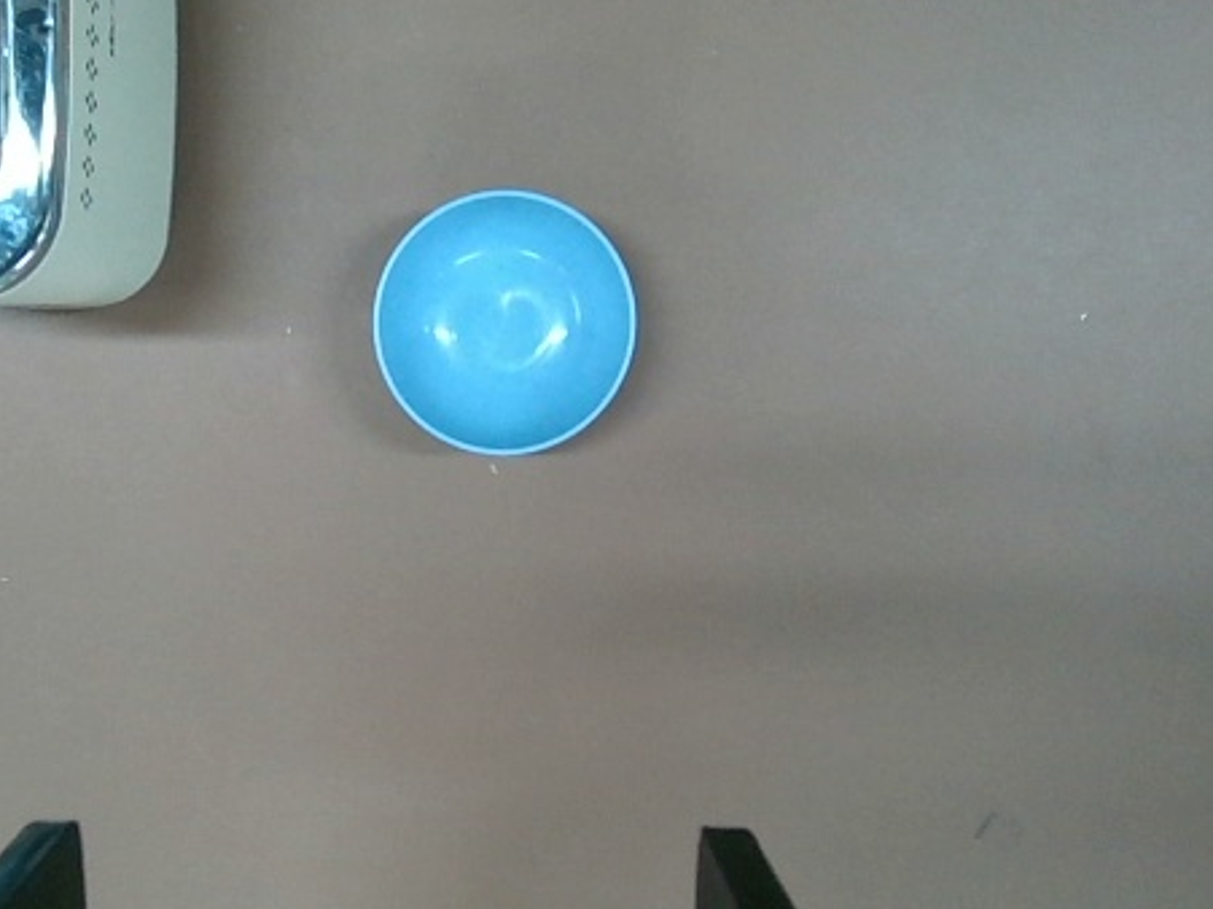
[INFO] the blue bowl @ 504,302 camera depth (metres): 0.57
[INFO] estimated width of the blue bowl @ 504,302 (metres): 0.14
